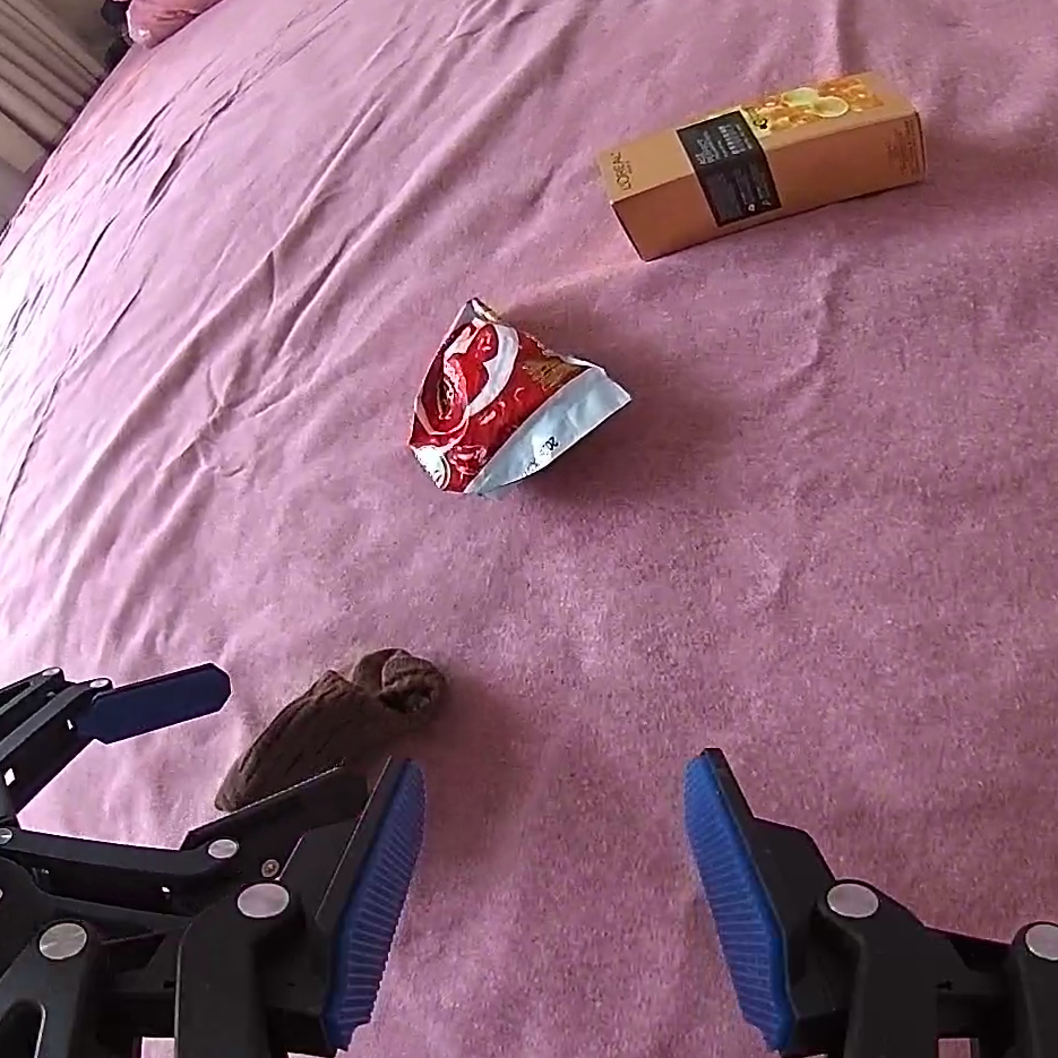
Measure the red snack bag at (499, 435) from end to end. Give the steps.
Real span ~ 5.7 cm
Endpoints: (468, 492), (547, 350)
Span in the image = sqrt((547 - 468)**2 + (492 - 350)**2) = 162 px
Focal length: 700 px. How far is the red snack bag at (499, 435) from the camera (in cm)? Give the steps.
Depth = focal length * real span / span in the image = 700 * 5.7 / 162 = 24.6 cm
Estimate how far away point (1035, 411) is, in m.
0.178
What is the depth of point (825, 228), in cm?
22.5
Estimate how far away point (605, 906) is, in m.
0.196
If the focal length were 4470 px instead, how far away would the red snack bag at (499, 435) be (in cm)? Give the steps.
Depth = focal length * real span / span in the image = 4470 * 5.7 / 162 = 157.3 cm
